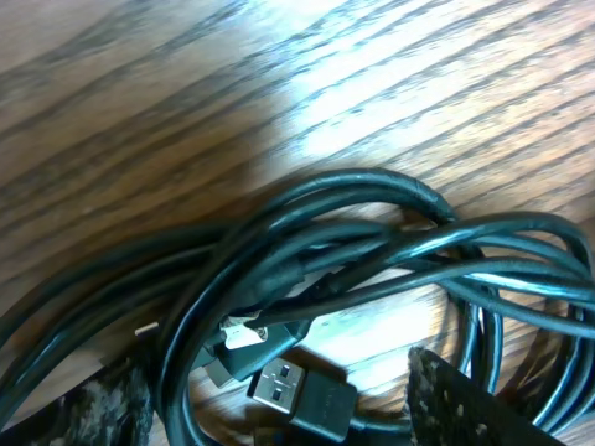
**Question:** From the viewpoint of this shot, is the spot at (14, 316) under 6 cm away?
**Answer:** no

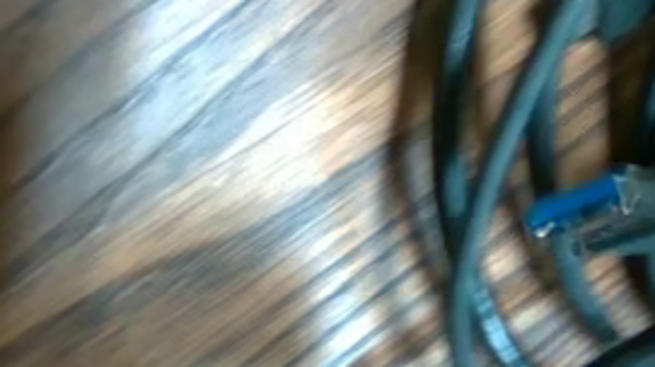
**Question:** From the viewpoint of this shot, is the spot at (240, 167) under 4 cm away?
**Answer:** no

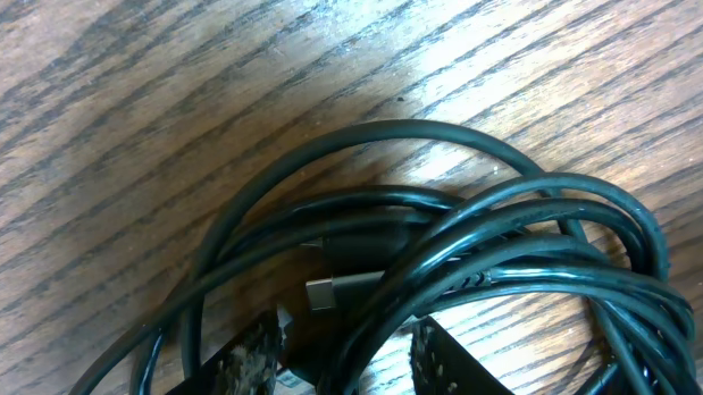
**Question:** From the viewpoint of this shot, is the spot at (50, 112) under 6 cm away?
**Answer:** no

